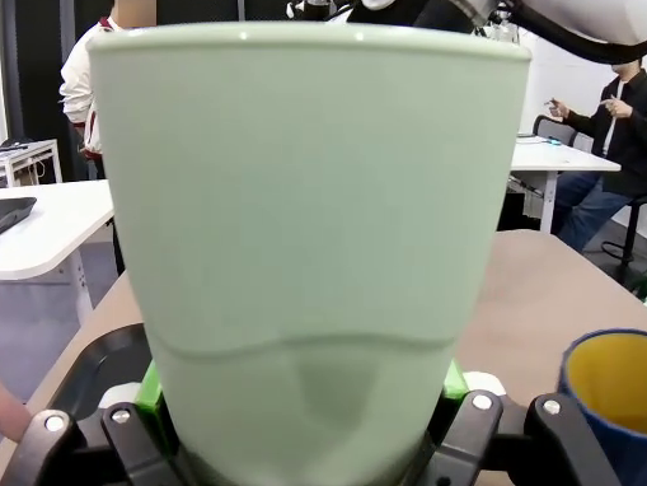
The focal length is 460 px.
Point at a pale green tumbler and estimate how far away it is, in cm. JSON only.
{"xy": [309, 173], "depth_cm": 6.4}
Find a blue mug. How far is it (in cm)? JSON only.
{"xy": [637, 383], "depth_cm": 16.9}
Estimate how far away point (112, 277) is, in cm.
258.0
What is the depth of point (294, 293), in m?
0.07
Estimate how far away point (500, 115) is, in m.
0.07
